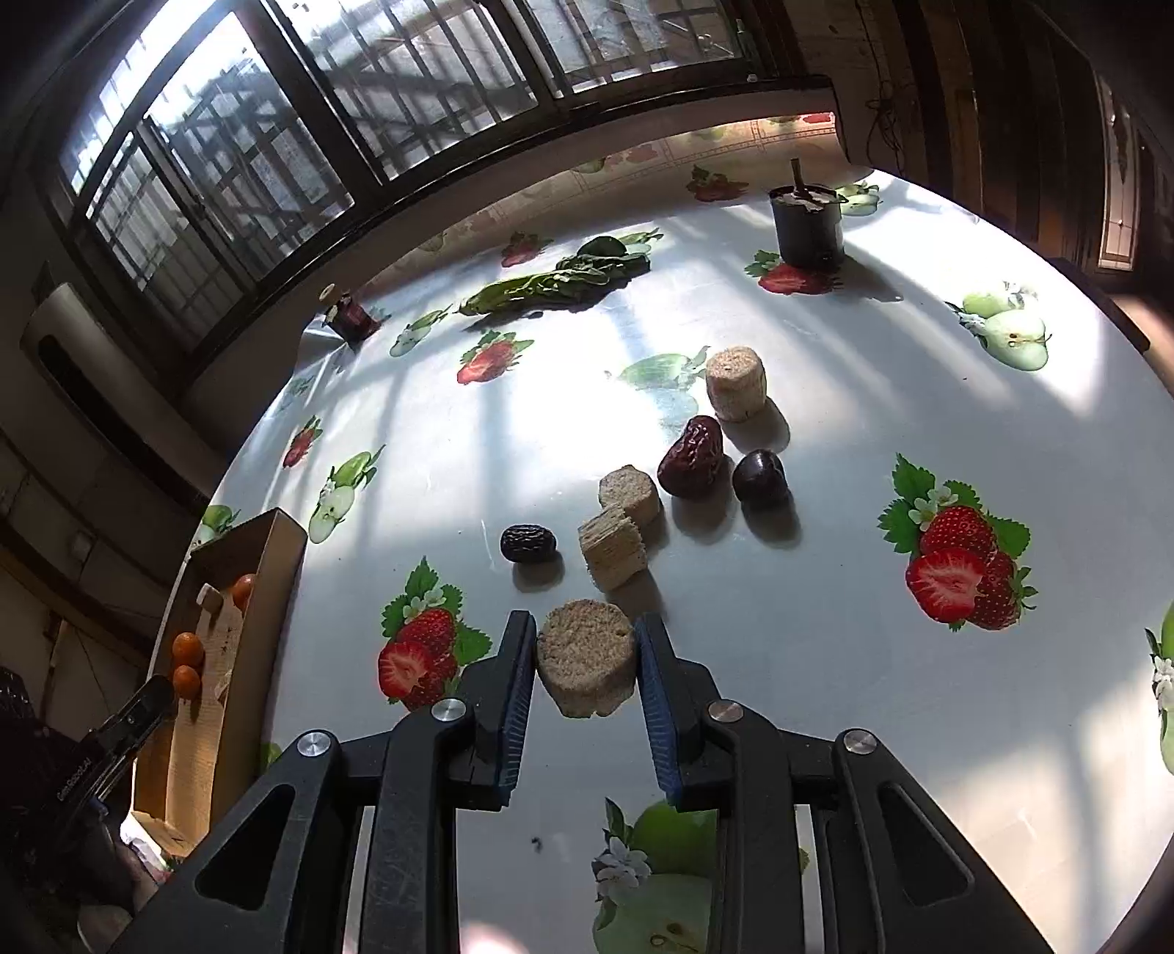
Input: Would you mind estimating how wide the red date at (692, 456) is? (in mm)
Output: 26 mm
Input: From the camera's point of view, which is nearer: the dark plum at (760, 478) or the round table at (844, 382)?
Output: The dark plum is closer to the camera.
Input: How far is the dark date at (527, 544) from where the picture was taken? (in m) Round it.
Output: Depth: 0.22 m.
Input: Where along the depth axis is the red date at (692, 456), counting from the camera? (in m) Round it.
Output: Roughly 0.20 m from the viewpoint.
